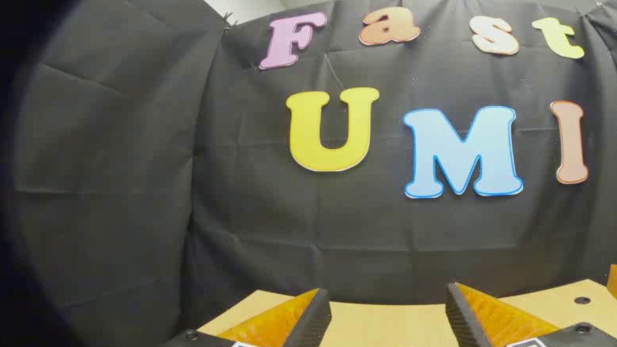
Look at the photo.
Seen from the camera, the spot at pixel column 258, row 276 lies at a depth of 774 millimeters.
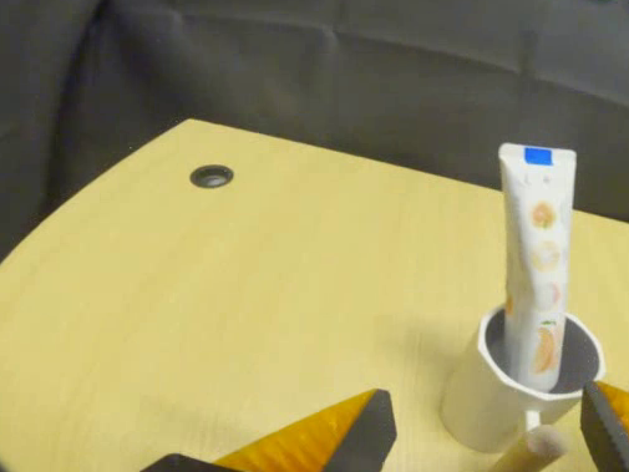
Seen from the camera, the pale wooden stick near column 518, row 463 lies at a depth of 157 millimeters.
